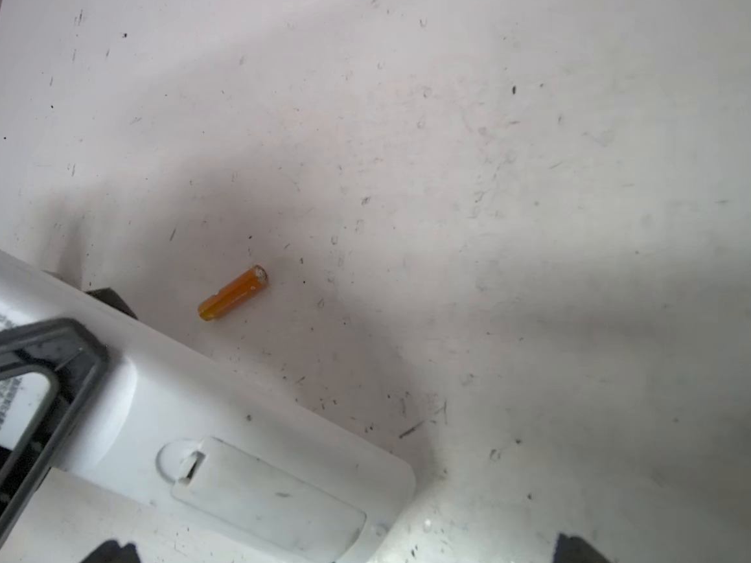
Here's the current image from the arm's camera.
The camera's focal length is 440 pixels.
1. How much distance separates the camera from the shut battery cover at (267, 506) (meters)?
about 0.134 m
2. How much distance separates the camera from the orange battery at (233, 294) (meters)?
about 0.224 m
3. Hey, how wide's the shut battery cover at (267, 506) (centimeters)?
about 2.2 cm
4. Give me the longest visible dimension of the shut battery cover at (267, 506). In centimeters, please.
about 5.8 cm
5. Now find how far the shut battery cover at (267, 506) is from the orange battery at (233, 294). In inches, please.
about 4.5 in
